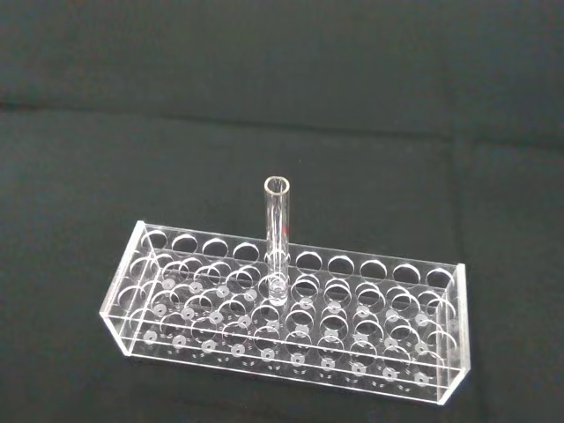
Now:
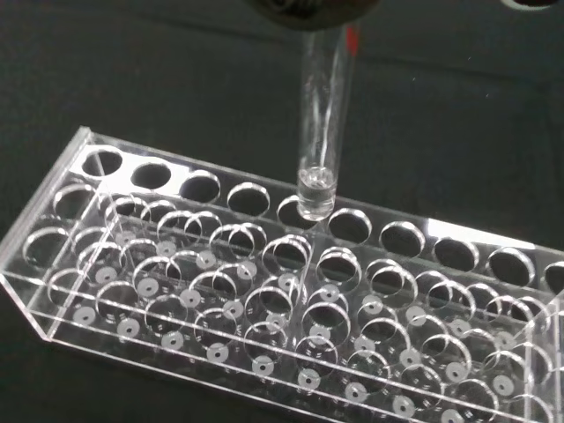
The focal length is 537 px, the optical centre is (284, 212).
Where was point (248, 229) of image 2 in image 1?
[248, 270]
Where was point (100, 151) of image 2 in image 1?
[151, 234]
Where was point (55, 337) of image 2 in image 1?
[133, 352]
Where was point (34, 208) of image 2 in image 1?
[120, 275]
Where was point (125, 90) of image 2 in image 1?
[150, 176]
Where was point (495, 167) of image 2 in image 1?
[414, 201]
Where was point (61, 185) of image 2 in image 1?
[132, 259]
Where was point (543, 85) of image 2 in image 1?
[447, 134]
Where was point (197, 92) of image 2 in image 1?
[201, 171]
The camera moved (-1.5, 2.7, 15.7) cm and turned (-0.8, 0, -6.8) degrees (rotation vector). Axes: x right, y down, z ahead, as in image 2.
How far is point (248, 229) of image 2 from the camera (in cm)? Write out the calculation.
In image 1: (248, 270)
Lens distortion: small
Corrected for the turn = (248, 270) rotated by (0.8, 0, 6.8) degrees = (242, 258)
Parallax in y = 258 - 229 = 29 px
Pixels from centre = 258 - 212 = 46 px
Depth = (focal length × move down - pixels from centre × move ahead) / parallax = (537 × 2.7 - 46 × 15.7) / 29 = (1449.9 - 722.2) / 29 = 727.7 / 29 = 25.1 cm
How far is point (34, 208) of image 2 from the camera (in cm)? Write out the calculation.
In image 1: (120, 275)
Lens distortion: small
Corrected for the turn = (120, 275) rotated by (0.8, 0, 6.8) degrees = (114, 248)
Parallax in x = 114 - 34 = 80 px
Pixels from centre = 114 - 284 = -170 px
Depth = (focal length × move right - pixels from centre × move ahead) / parallax = (537 × (-1.5) - (-170) × 15.7) / 80 = (-805.5 - (-2669)) / 80 = 1863.5 / 80 = 23.3 cm
